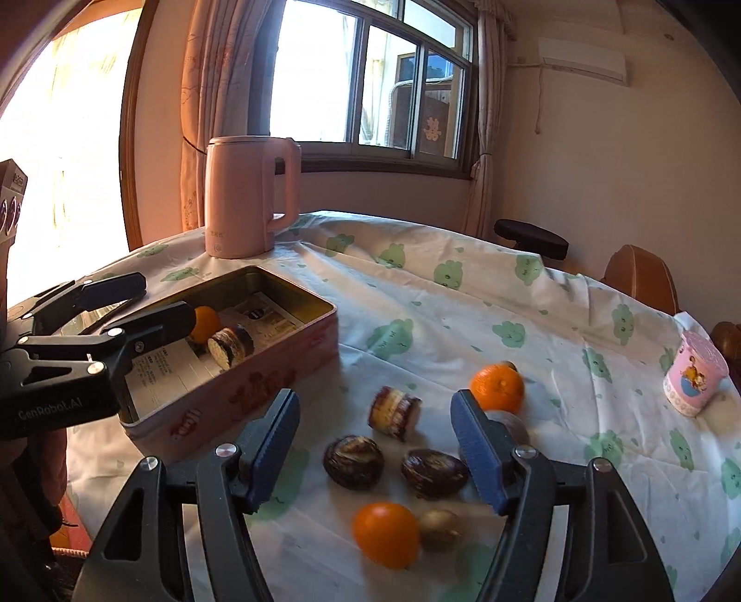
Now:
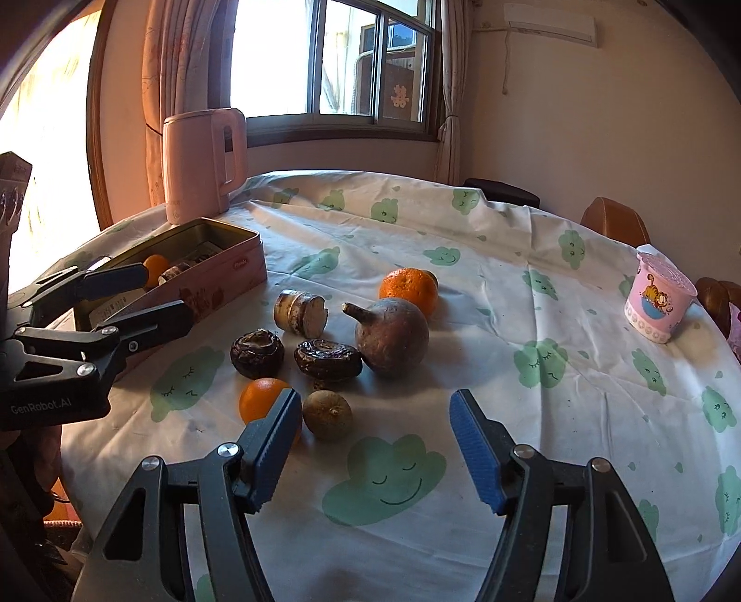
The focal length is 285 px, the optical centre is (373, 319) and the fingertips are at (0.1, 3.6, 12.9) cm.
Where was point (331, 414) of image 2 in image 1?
[451, 535]
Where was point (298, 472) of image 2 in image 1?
[411, 582]
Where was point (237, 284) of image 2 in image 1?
[310, 363]
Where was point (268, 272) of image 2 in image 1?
[340, 346]
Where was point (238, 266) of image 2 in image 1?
[314, 344]
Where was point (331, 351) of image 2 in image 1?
[443, 468]
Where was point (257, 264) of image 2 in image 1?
[332, 340]
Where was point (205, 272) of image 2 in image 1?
[279, 352]
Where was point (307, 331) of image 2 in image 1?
[406, 437]
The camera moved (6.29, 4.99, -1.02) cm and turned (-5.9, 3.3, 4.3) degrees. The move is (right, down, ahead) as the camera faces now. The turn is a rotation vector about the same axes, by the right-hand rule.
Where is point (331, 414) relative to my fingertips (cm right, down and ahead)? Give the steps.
Match in image 1: (451, 535)
Lens distortion: too large to triangulate
Estimated depth ≈ 13.6 cm
Right of the camera ≈ -2.1 cm
Down from the camera ≈ 4.8 cm
From the fingertips = (right, down, depth) − fingertips = (-2.1, 4.8, 13.6) − (0.1, 3.6, 12.9) = (-2.2, 1.2, 0.7) cm
Between the fingers? maybe
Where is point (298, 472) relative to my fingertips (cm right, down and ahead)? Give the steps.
Match in image 1: (411, 582)
Lens distortion: too large to triangulate
Estimated depth ≈ 12.7 cm
Right of the camera ≈ -3.9 cm
Down from the camera ≈ 7.8 cm
From the fingertips = (right, down, depth) − fingertips = (-3.9, 7.8, 12.7) − (0.1, 3.6, 12.9) = (-4.0, 4.2, -0.2) cm
Between the fingers? no
